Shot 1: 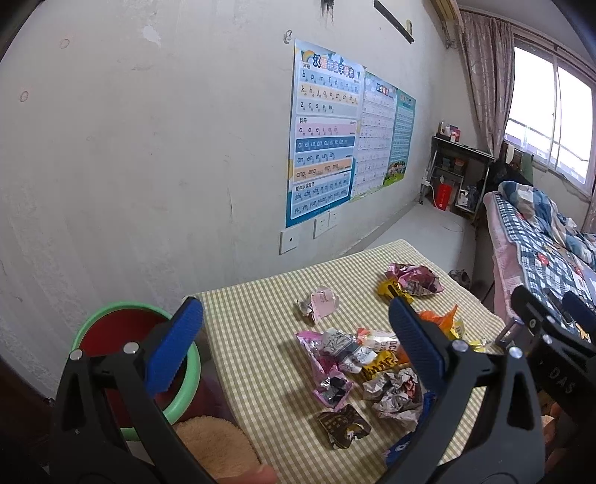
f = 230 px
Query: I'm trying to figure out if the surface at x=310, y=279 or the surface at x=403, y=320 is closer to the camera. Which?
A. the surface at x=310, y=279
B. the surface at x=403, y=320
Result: B
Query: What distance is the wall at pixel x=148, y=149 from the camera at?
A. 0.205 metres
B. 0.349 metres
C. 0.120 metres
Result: B
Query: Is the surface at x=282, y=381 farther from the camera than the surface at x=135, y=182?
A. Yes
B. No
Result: B
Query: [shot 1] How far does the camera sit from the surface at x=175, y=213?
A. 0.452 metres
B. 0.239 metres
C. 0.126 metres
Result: A
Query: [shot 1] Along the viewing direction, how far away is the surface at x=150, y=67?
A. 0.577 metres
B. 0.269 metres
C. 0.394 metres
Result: B
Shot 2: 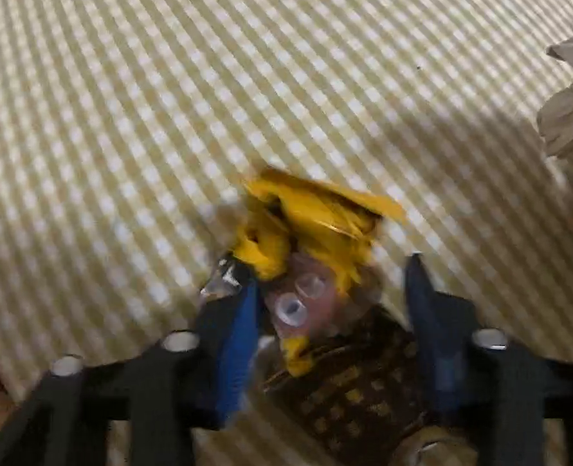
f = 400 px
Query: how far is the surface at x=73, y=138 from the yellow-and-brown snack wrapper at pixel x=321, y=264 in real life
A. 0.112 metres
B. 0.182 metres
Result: A
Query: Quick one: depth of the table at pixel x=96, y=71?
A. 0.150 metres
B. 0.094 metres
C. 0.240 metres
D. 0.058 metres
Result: A
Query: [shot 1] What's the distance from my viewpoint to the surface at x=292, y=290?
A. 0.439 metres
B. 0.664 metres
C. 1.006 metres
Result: A
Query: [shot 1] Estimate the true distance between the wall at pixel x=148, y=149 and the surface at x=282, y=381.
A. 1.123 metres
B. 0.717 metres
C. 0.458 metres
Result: C
